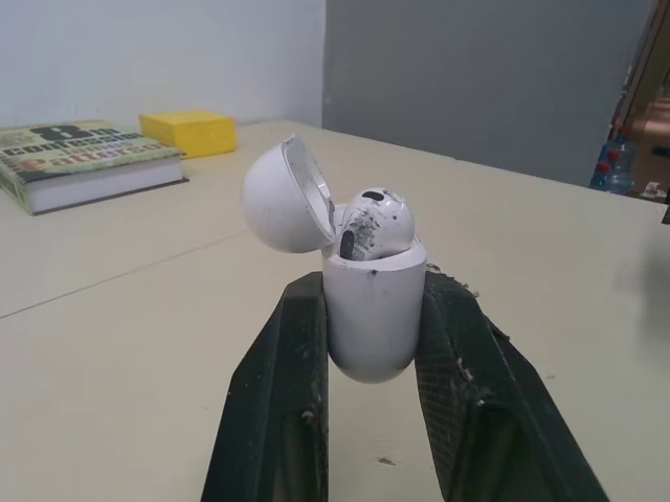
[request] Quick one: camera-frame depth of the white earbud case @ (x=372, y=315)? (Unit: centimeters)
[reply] 7.4
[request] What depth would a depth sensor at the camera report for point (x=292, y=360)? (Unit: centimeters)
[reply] 6.4
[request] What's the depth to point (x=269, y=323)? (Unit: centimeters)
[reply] 7.2
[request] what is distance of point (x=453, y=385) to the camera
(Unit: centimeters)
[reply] 6.4
